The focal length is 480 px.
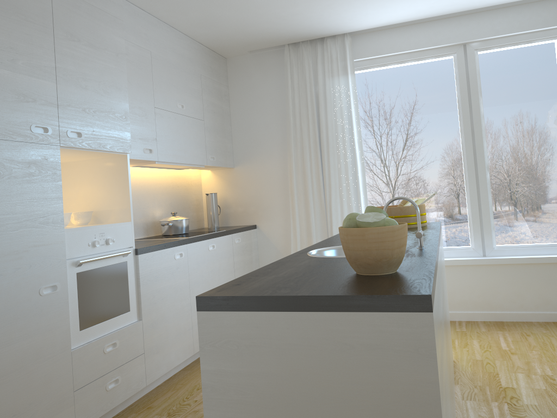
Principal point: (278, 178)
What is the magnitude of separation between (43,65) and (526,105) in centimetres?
379

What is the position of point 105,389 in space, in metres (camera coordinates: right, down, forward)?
(-0.95, 1.16, 2.64)

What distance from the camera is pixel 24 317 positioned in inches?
86.0

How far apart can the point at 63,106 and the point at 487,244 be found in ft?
11.7

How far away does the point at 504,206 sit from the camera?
4241 millimetres

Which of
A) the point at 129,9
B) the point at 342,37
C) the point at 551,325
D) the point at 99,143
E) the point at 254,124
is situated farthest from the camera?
the point at 254,124

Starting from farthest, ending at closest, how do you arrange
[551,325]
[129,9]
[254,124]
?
[254,124] → [551,325] → [129,9]

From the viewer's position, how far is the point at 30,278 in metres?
2.23

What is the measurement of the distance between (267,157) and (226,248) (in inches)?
44.2

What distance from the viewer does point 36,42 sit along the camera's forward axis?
2.39 m

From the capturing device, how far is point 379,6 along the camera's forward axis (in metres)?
3.94

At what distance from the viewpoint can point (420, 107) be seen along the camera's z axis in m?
4.49

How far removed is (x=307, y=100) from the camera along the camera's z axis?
468 centimetres

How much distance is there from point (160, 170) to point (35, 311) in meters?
2.26

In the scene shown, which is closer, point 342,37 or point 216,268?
point 216,268

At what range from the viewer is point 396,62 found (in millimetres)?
4551

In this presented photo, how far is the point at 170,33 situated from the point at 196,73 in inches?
18.5

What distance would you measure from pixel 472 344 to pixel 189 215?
278cm

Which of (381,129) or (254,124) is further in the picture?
(254,124)

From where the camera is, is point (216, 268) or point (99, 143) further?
point (216, 268)

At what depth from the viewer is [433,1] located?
393cm

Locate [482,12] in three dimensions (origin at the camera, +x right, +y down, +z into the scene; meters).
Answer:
(1.80, -1.46, 4.24)

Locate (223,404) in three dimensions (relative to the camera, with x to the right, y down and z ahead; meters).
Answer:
(-0.14, 0.58, 1.25)
